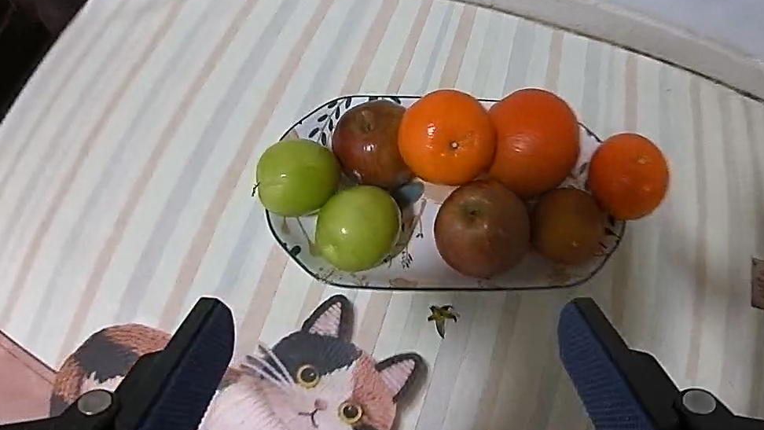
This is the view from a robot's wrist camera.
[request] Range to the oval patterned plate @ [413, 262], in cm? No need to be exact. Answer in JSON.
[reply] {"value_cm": 34}
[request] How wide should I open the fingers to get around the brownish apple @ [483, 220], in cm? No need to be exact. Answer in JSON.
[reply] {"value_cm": 6}
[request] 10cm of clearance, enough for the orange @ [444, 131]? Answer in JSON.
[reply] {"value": true}
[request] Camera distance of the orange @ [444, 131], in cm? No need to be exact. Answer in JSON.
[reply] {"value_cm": 29}
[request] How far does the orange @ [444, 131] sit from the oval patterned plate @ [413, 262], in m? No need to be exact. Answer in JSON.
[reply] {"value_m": 0.10}
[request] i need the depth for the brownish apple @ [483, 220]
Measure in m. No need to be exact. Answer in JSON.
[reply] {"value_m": 0.29}
